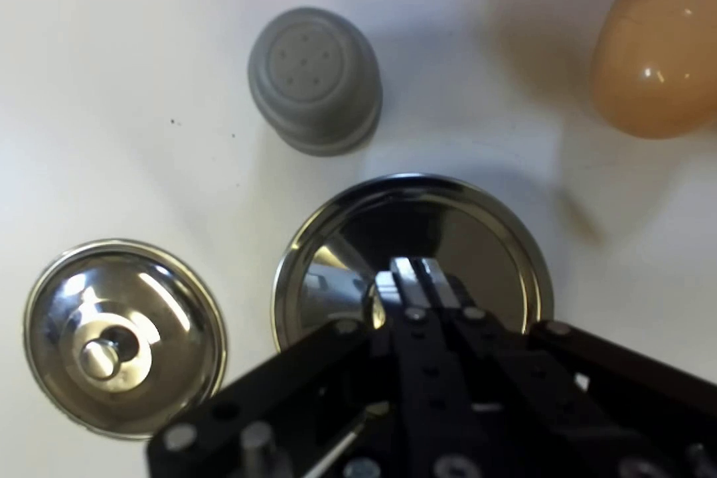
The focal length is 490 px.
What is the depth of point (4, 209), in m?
0.214
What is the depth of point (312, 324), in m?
0.198
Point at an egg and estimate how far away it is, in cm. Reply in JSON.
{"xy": [668, 66], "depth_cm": 14.5}
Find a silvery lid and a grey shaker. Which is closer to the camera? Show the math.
Silvery lid: pixel (482, 239), depth ≈ 18.5 cm
Grey shaker: pixel (316, 80), depth ≈ 12.1 cm
Compare the depths: 12.1 < 18.5
Closer to the camera: grey shaker
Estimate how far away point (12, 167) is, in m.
0.209
